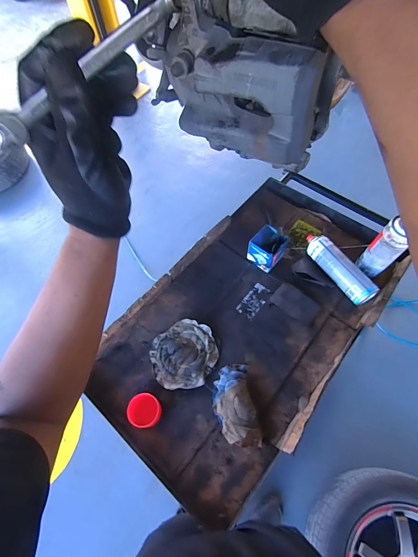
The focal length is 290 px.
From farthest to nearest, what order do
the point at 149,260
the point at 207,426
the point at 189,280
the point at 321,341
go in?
the point at 149,260 → the point at 189,280 → the point at 321,341 → the point at 207,426

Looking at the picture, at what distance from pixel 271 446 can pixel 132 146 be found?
2.417m

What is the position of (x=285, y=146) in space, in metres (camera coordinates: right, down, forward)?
(0.062, -0.106, 0.234)

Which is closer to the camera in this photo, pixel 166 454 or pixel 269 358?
pixel 166 454

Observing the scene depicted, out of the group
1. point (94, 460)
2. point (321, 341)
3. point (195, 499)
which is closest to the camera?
point (195, 499)

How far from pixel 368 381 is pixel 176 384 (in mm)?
931

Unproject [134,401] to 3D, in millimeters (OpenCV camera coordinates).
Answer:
(-159, 265, 623)

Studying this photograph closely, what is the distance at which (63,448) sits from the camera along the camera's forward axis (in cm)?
124.5

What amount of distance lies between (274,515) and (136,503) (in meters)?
0.542

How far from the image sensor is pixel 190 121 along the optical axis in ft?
0.844

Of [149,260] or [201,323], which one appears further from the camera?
[149,260]

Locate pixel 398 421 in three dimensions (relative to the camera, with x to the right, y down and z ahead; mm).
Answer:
(699, 527, 1087)

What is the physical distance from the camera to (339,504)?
1018 millimetres

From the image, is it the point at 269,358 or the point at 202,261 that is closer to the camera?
the point at 269,358

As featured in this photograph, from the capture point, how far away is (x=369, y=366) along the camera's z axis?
3.981 feet

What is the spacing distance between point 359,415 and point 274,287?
834mm

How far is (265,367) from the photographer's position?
2.237 ft

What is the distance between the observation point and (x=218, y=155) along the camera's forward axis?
2.093 metres

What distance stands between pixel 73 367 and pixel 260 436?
0.431m

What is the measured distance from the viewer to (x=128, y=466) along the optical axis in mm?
1253

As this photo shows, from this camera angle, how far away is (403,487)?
1009 millimetres

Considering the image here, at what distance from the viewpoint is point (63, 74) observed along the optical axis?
0.185 metres

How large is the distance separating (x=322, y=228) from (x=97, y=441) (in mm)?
1299
